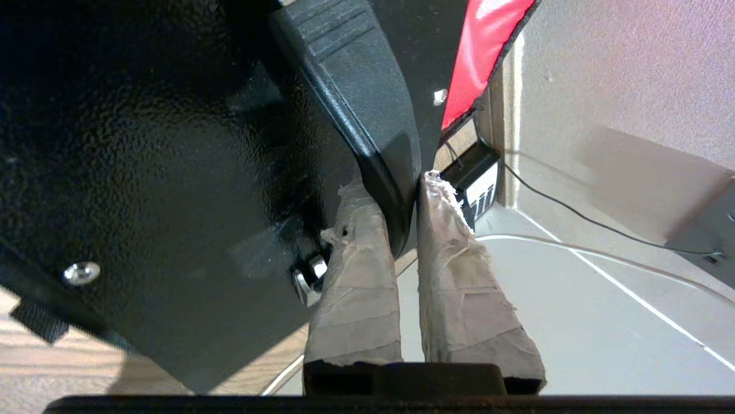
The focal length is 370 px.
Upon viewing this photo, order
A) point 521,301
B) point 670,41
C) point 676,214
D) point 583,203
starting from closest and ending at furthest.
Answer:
point 670,41 < point 676,214 < point 583,203 < point 521,301

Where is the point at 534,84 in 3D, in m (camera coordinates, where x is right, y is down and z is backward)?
(0.199, -0.148, -0.432)

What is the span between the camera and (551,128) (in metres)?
0.471

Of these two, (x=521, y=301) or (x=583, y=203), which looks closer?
(x=583, y=203)

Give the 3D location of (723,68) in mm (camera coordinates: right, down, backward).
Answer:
(269, -106, -272)

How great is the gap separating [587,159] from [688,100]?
0.157m

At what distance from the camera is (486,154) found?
62.7 cm

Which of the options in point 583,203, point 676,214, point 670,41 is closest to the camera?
point 670,41

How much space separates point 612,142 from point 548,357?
428 mm

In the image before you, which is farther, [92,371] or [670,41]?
[92,371]

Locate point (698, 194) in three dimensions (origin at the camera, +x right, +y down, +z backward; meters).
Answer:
(0.347, -0.016, -0.377)

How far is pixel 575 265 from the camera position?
74.7cm

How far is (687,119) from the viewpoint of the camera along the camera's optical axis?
1.059 feet

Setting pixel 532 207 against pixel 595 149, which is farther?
pixel 532 207

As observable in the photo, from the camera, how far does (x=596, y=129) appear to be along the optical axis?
0.414m

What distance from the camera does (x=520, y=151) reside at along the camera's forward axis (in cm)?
56.8

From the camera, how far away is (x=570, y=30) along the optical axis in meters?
0.341

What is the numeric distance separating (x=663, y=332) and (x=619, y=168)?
41.2 centimetres

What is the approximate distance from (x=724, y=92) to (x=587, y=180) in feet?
0.722

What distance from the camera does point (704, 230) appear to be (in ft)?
1.342

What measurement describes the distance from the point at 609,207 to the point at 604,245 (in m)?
0.122

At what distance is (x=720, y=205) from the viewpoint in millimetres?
368

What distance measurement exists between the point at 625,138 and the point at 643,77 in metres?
0.088
